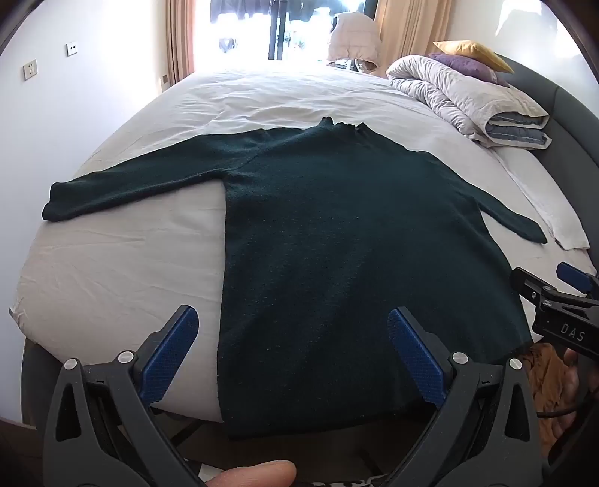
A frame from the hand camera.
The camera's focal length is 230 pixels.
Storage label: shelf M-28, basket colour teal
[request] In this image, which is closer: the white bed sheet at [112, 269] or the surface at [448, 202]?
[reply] the white bed sheet at [112, 269]
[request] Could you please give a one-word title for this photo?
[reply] Bedroom
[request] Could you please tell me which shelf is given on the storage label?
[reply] Shelf M-28
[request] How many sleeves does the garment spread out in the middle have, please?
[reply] It has two sleeves.
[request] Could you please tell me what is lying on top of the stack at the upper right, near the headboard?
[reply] It is a yellow cushion.
